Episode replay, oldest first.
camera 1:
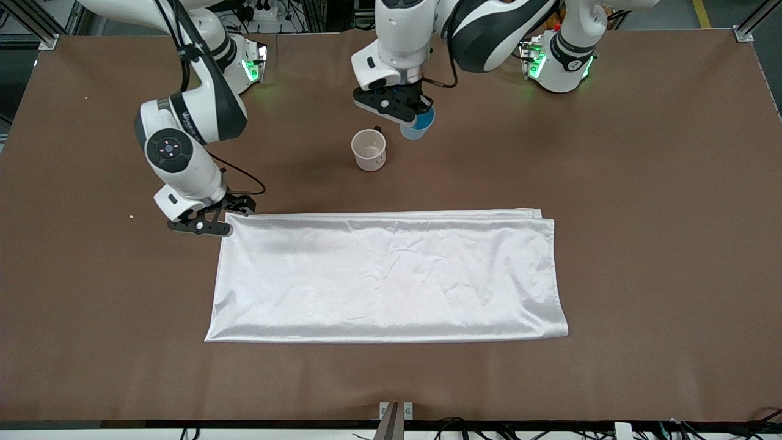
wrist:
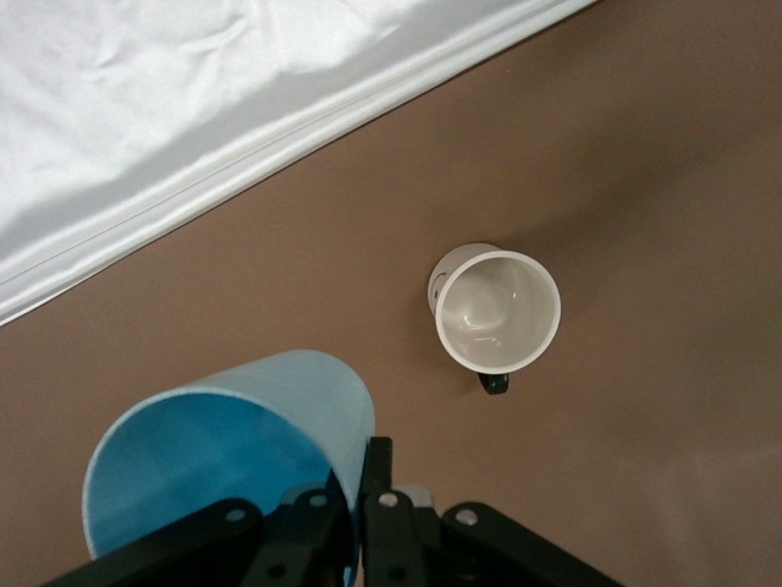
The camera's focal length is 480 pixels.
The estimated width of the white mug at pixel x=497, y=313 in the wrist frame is 9.6 cm.
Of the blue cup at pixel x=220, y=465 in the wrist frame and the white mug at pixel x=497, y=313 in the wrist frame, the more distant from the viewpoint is the white mug.
